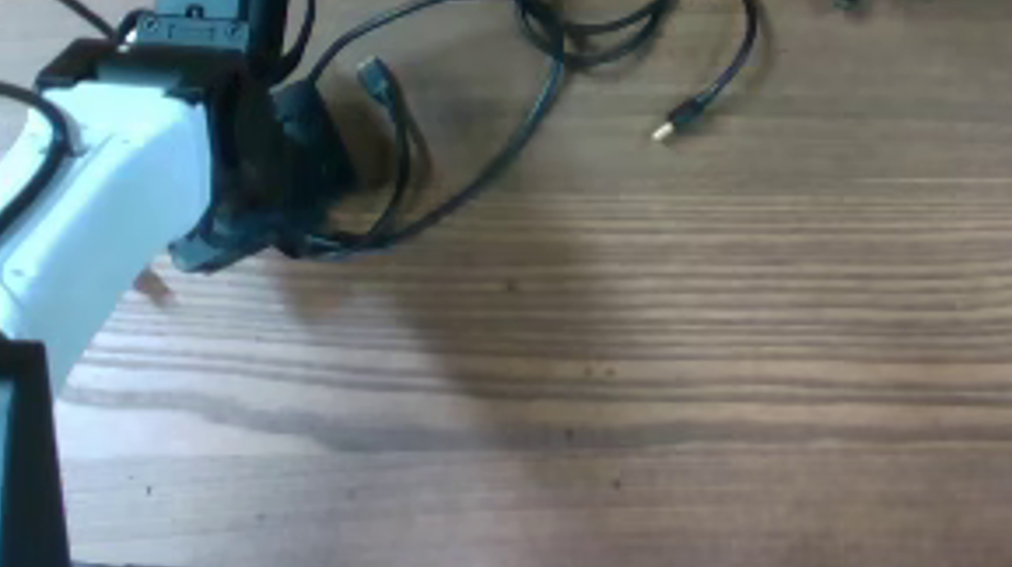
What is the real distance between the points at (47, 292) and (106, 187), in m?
0.064
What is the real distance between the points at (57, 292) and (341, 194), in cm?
30.8
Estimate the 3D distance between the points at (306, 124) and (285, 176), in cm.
5.2
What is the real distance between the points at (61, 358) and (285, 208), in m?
0.290
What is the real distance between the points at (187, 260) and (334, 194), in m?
0.081
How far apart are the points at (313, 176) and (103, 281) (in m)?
0.268
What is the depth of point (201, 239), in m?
0.810
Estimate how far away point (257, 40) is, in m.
0.731
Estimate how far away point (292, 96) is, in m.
0.827
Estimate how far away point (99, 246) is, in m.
0.545
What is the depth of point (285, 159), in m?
0.774
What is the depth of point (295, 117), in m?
0.824
